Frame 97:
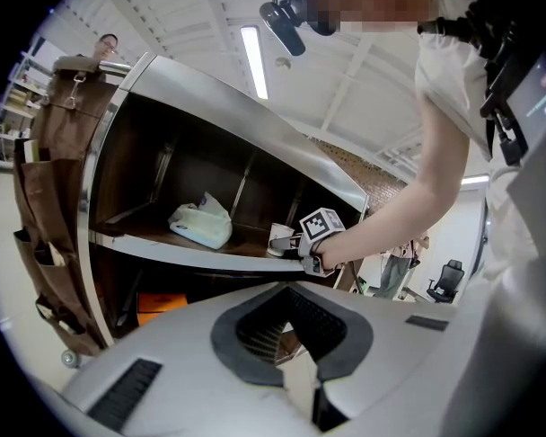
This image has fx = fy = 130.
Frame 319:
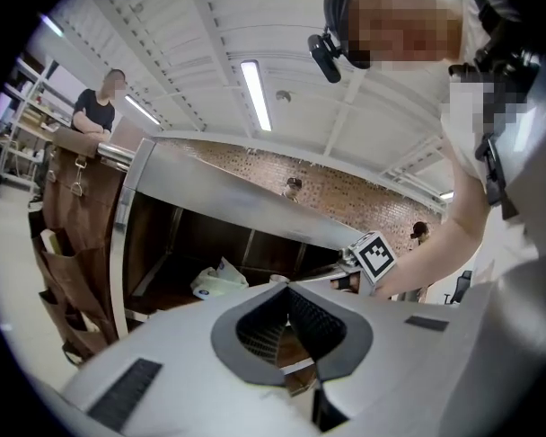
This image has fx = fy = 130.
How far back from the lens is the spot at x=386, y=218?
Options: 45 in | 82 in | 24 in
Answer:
82 in
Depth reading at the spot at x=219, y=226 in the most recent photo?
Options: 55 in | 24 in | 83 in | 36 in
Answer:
24 in
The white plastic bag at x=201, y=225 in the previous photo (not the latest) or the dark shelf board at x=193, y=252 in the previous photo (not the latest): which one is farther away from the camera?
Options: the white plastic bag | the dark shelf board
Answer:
the white plastic bag
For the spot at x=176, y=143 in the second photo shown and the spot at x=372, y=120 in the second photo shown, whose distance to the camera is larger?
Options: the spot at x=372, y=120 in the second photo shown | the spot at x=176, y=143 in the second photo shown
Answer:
the spot at x=176, y=143 in the second photo shown
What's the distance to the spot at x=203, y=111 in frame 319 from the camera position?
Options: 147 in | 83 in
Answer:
83 in
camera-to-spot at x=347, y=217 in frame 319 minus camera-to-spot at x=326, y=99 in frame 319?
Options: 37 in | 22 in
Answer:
37 in
